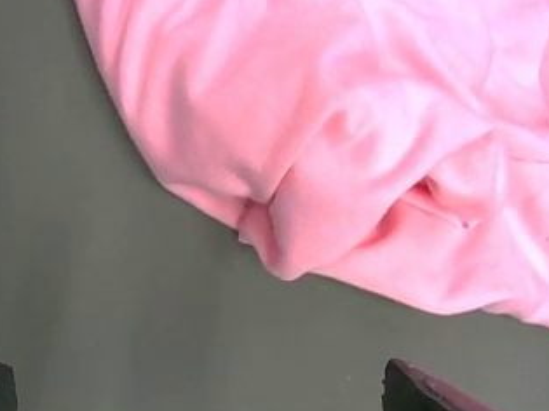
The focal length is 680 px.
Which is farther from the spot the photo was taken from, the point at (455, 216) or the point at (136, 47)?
point at (455, 216)
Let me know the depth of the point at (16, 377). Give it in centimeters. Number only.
21.2
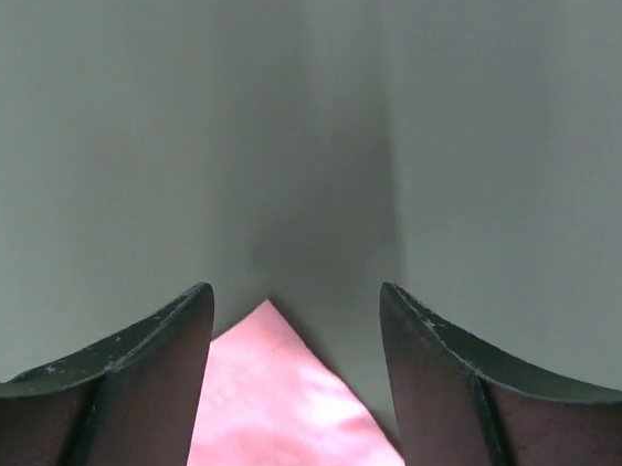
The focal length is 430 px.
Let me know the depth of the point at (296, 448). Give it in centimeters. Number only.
17.6
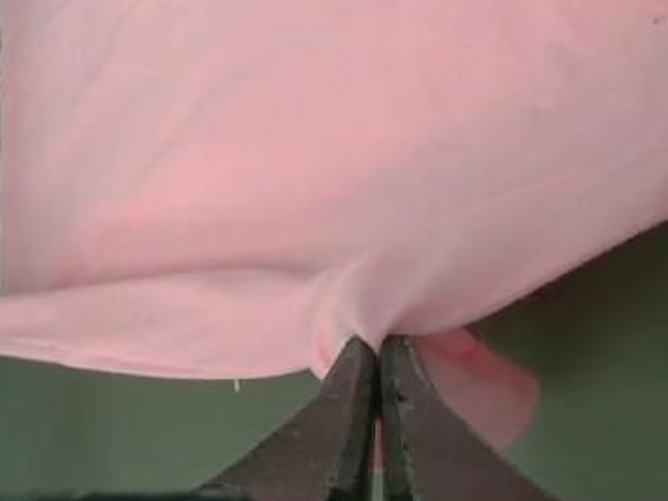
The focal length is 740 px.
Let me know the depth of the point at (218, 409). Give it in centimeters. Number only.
43.0
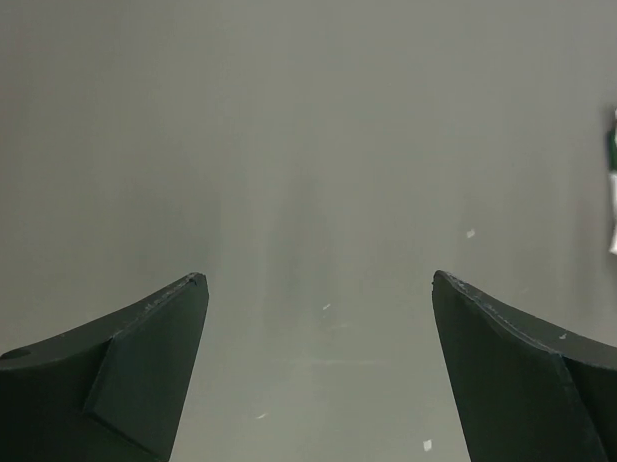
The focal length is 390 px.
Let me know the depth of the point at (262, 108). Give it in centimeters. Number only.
32.0
